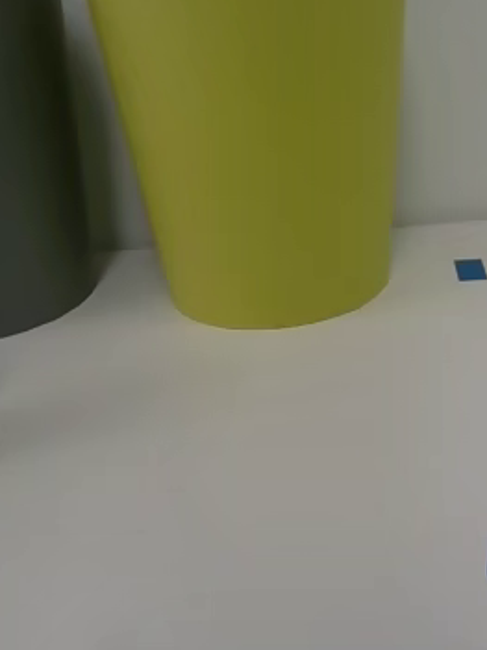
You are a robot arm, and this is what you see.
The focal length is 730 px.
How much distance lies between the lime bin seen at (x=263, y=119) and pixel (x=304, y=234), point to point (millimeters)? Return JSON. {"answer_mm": 73}
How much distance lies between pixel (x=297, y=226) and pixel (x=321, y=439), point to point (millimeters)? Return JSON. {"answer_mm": 140}
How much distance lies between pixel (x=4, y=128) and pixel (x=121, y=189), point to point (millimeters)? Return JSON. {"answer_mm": 172}
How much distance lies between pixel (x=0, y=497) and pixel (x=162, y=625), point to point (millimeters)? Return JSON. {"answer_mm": 121}
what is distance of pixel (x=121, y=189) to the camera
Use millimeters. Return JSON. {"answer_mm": 619}
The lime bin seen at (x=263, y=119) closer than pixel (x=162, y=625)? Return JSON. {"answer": false}
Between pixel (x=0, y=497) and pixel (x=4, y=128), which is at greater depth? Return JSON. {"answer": "pixel (x=4, y=128)"}
